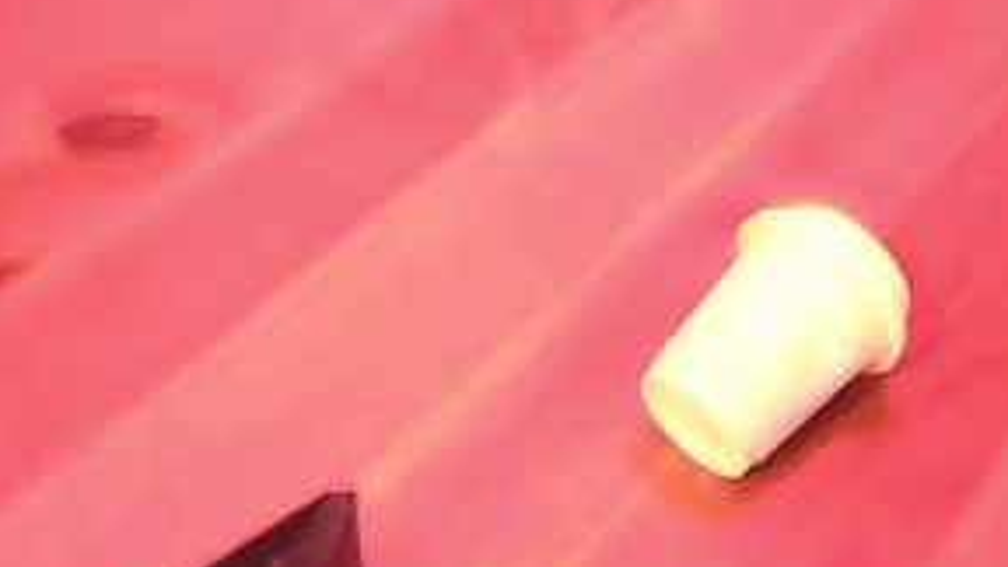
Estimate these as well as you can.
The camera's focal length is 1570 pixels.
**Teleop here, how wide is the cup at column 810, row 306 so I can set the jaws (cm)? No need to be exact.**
3

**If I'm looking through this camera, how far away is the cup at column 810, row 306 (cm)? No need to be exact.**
27

